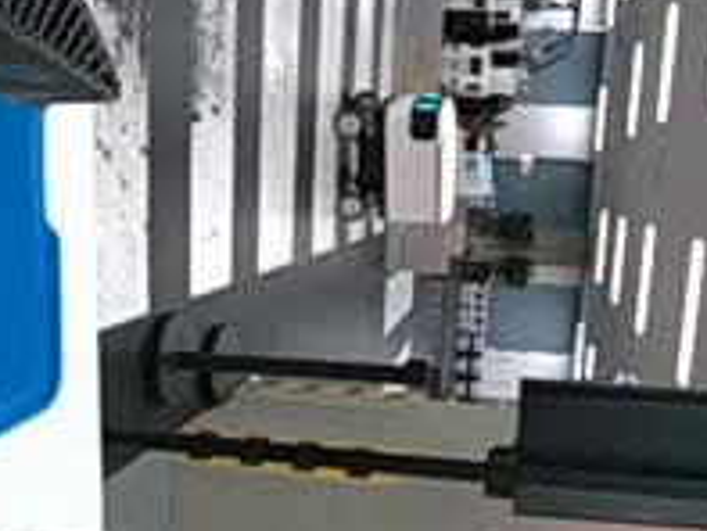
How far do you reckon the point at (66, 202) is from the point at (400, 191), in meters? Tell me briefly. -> About 4.23 m apart.
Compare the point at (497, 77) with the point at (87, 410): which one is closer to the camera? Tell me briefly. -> The point at (87, 410), it seems.
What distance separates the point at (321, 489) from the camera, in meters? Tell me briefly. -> Around 2.61 m.
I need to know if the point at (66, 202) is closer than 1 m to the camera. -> Yes
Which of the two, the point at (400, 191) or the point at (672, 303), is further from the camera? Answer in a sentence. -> The point at (672, 303) is further.
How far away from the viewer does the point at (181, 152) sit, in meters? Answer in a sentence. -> It's about 2.69 m away.
